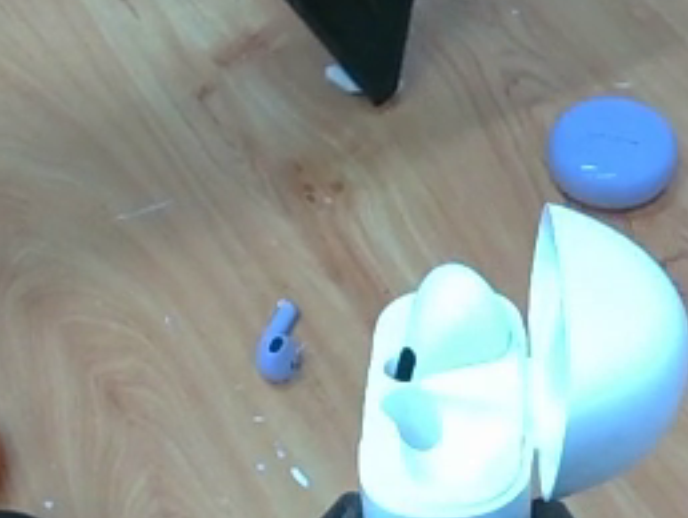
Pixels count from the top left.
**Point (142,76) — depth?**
Approx. 0.461 m

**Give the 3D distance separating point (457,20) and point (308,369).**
Approx. 0.191 m

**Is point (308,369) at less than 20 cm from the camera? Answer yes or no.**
No

